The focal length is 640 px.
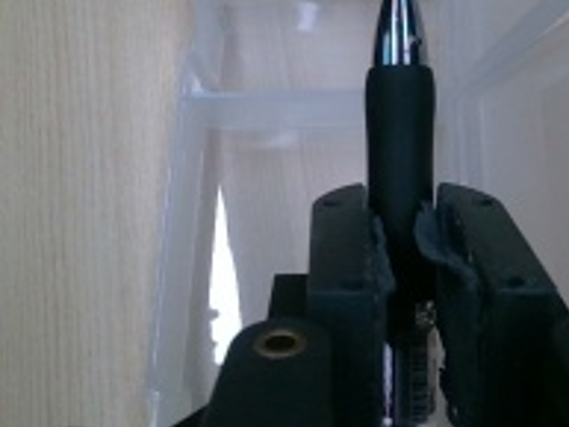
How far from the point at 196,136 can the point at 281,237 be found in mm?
39

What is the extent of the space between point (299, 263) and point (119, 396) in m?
0.06

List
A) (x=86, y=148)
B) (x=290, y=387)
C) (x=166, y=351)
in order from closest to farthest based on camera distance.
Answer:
(x=290, y=387) → (x=166, y=351) → (x=86, y=148)

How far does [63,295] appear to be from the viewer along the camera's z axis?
7.00 inches

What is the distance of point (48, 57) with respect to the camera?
20.0cm

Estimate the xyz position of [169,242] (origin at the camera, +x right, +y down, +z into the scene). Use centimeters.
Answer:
(-3.0, 0.8, 17.7)

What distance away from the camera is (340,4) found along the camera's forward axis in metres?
0.19

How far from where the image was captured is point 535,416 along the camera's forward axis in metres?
0.07

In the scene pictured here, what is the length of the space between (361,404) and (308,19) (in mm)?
140

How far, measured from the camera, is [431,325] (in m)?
0.09

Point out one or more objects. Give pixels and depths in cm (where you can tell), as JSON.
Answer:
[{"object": "open clear plastic case", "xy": [313, 45]}, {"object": "black pen", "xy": [402, 116], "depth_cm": 9.0}]

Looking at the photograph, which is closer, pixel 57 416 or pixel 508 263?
pixel 508 263

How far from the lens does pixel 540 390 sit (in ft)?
0.23

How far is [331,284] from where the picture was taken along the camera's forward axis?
7.4 centimetres

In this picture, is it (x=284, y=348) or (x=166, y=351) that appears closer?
(x=284, y=348)

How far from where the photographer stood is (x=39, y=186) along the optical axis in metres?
0.19

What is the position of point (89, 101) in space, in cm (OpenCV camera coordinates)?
(-5.6, -3.3, 19.3)

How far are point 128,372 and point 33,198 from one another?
57 millimetres
